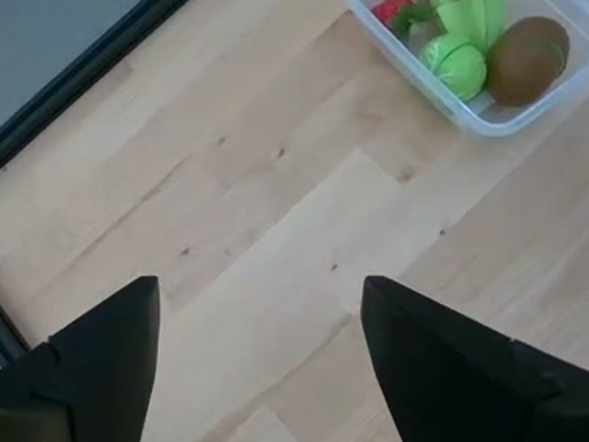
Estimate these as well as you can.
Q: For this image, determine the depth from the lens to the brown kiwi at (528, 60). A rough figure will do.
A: 15 inches.
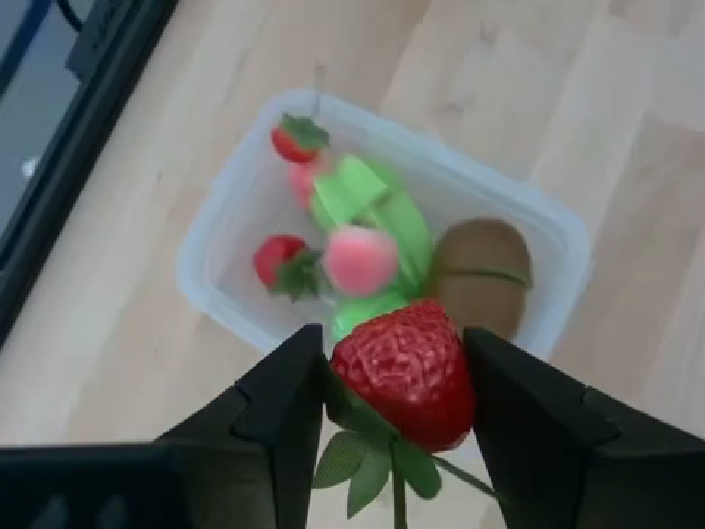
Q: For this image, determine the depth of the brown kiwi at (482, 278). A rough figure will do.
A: 8 inches.
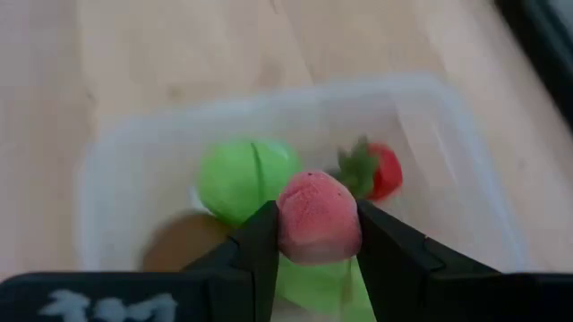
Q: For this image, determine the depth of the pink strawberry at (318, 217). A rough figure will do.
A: 4 inches.
